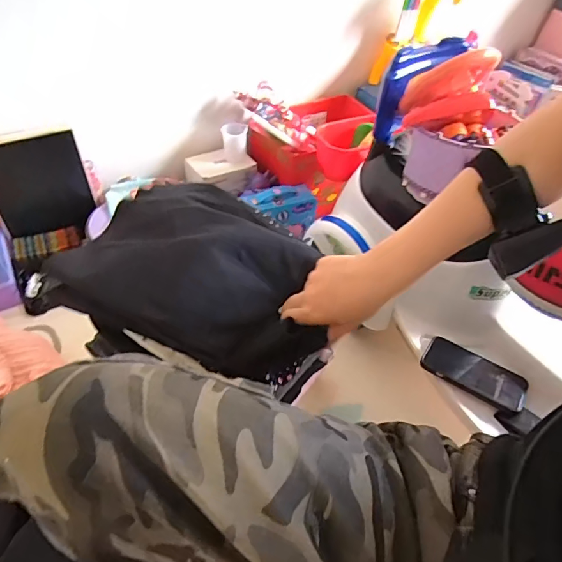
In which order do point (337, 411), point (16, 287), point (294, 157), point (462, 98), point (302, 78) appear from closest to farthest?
point (462, 98) < point (337, 411) < point (16, 287) < point (294, 157) < point (302, 78)

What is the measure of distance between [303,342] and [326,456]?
0.18 metres

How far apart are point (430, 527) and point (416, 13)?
1.07 m

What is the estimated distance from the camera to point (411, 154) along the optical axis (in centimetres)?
62.3

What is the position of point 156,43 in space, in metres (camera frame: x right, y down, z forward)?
(-0.250, -0.474, 0.868)

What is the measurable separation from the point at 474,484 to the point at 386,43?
1051 mm

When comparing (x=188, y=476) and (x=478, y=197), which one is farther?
(x=478, y=197)

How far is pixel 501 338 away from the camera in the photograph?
26.74 inches

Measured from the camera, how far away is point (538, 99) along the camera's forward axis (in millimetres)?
1173

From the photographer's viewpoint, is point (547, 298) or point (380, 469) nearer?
point (380, 469)

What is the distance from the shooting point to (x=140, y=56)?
0.90 meters

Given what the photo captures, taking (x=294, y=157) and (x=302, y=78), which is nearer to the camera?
(x=294, y=157)

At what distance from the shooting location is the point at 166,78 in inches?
36.99

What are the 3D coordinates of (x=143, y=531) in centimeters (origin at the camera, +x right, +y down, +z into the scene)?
(-8.5, 15.4, 26.8)

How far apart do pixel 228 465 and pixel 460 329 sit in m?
0.54

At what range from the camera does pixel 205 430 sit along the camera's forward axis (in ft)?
0.93

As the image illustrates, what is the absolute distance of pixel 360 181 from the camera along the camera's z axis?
756 millimetres

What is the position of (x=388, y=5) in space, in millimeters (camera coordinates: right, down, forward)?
(237, -607, 957)

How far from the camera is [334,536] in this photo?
1.039 feet

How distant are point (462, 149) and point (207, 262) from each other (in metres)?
0.35

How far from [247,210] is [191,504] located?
407 mm

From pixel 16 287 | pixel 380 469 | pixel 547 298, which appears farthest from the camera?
pixel 16 287

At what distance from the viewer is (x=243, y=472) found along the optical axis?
11.21 inches
